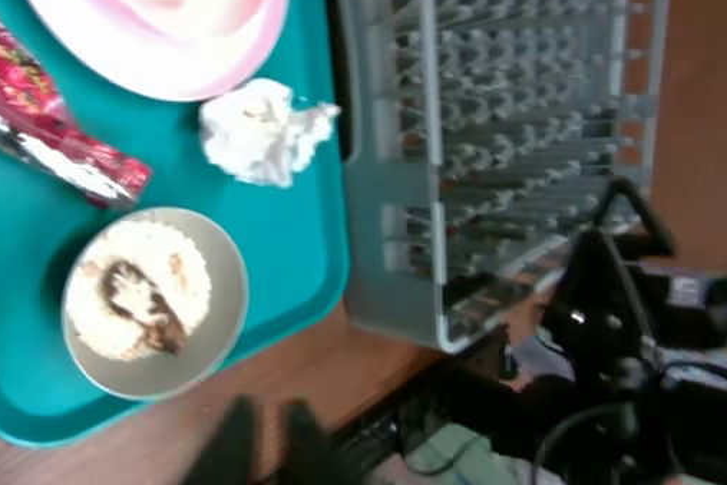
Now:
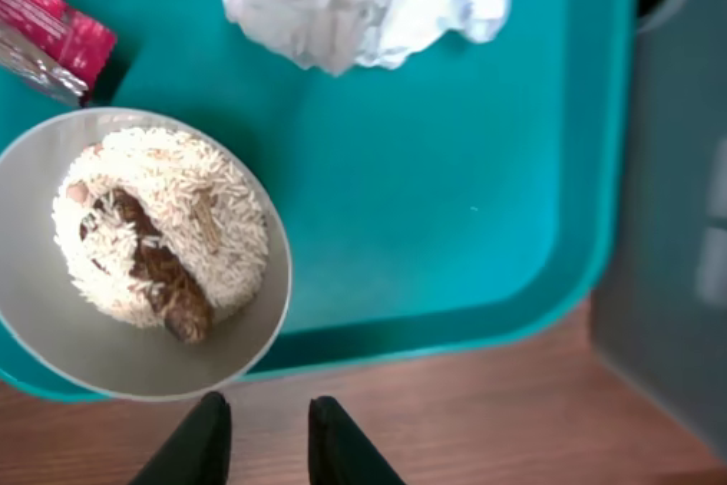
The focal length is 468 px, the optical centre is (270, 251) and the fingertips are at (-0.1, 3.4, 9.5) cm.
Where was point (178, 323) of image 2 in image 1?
[173, 340]
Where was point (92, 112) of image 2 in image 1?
[140, 211]
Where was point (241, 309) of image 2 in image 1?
[198, 326]
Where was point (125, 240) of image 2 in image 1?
[144, 290]
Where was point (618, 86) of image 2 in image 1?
[341, 189]
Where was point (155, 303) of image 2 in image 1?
[162, 327]
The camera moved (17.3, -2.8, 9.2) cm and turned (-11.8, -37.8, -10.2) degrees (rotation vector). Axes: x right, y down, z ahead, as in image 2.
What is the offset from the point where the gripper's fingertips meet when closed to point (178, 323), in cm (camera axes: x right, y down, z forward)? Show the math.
Same point in image 1: (173, 340)
Lens distortion: small
With the camera's turn undone = (173, 340) rotated by (11.8, 37.8, 10.2) degrees = (491, 253)
Shift in x = 491 − 178 = 313 px
Pixels from centre = 491 − 270 = 221 px
Depth = (focal length × move right − pixels from centre × move ahead) ÷ shift = (468 × 17.3 − 221 × 9.2) ÷ 313 = (8096.4 − 2033.2) ÷ 313 = 6063.2 ÷ 313 = 19.4 cm
Right of the camera = (x − centre x) × depth ÷ focal length = (178 − 270) × 19.4 ÷ 468 = -3.8 cm
Down from the camera = (y − centre y) × depth ÷ focal length = (323 − 251) × 19.4 ÷ 468 = 3.0 cm
Offset = (right, down, depth) − fingertips = (-3.8, 3.0, 19.4) − (-0.1, 3.4, 9.5) = (-3.7, -0.4, 9.9) cm
Between the fingers? no
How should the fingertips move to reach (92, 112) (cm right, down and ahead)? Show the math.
Same point in image 1: (140, 211)
Lens distortion: small
With the camera's turn undone = (140, 211) rotated by (11.8, 37.8, 10.2) degrees = (483, 108)
Shift in x = 483 − 92 = 391 px
Pixels from centre = 483 − 270 = 213 px
Depth = (focal length × move right − pixels from centre × move ahead) ÷ shift = (468 × 17.3 − 213 × 9.2) ÷ 391 = (8096.4 − 1959.6) ÷ 391 = 6136.8 ÷ 391 = 15.7 cm
Right of the camera = (x − centre x) × depth ÷ focal length = (92 − 270) × 15.7 ÷ 468 = -6.0 cm
Down from the camera = (y − centre y) × depth ÷ focal length = (112 − 251) × 15.7 ÷ 468 = -4.7 cm
Offset = (right, down, depth) − fingertips = (-6.0, -4.7, 15.7) − (-0.1, 3.4, 9.5) = (-5.9, -8.1, 6.2) cm
Between the fingers? no
